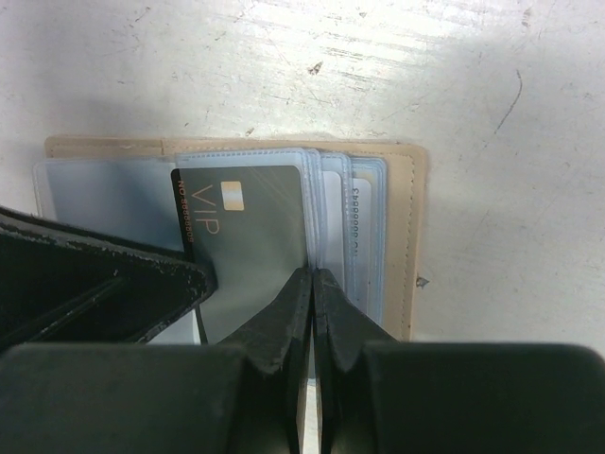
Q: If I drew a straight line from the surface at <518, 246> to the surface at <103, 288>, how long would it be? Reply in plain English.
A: roughly 5.5 inches
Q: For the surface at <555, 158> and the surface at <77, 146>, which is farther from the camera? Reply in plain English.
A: The surface at <77, 146> is farther.
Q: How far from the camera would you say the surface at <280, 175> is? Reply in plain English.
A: It's about 5.9 inches away.
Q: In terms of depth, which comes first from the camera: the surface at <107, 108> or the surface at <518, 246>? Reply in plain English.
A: The surface at <518, 246> is the nearer one.
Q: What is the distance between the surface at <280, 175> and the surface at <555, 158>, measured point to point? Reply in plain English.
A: Best guess: 3.6 inches.
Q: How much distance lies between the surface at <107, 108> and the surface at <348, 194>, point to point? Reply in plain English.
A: About 4.1 inches.
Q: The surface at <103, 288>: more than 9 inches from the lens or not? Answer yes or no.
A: no
